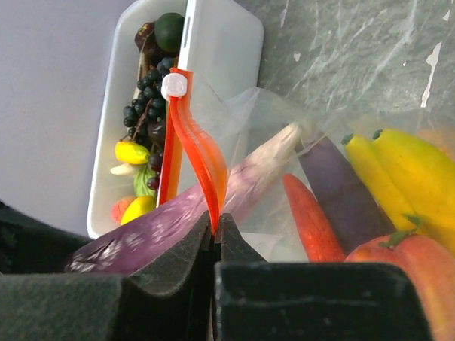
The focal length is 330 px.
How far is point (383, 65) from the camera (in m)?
0.34
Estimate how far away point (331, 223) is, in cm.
24.3
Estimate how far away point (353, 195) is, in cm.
23.8
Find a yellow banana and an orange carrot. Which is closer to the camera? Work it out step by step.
Yellow banana: at (424, 173), depth ≈ 20.9 cm
Orange carrot: at (311, 218), depth ≈ 24.5 cm
Depths: 20.9 < 24.5
Answer: yellow banana
